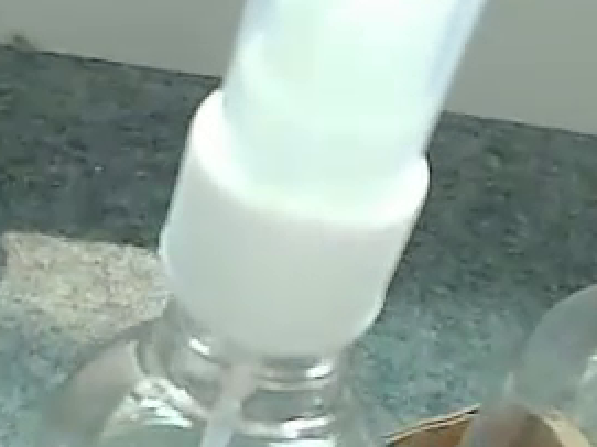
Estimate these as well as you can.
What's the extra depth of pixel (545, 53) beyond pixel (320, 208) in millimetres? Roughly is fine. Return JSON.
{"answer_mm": 273}

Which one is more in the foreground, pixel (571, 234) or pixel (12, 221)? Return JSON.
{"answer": "pixel (12, 221)"}

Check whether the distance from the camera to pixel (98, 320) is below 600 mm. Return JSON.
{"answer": true}

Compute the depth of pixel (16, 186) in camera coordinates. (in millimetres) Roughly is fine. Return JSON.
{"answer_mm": 274}

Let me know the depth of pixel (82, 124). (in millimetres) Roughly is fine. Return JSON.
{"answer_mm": 304}

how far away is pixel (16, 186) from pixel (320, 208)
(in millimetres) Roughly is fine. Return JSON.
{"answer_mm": 209}

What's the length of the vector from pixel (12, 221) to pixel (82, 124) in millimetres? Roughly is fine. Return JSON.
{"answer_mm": 52}

